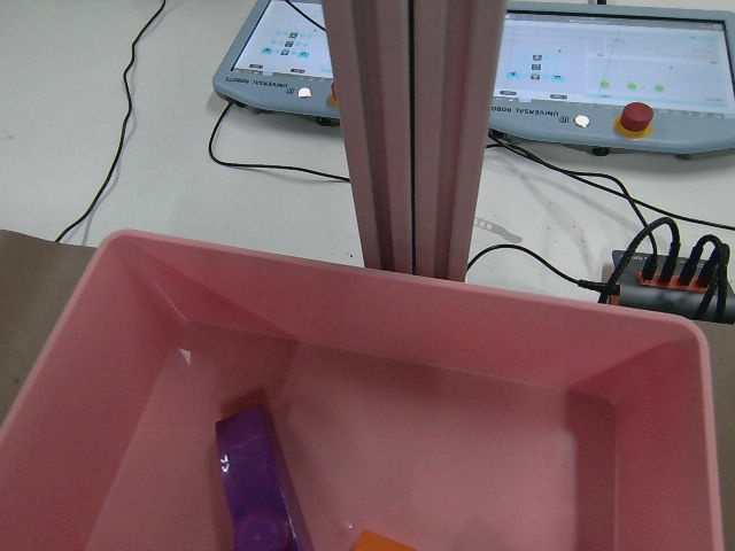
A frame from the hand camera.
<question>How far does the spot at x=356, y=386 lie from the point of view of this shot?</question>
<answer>35.4 cm.</answer>
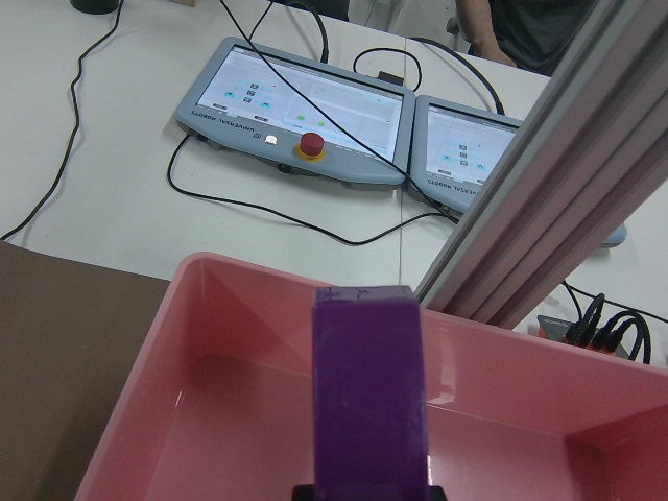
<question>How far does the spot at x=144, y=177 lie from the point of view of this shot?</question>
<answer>56.4 cm.</answer>
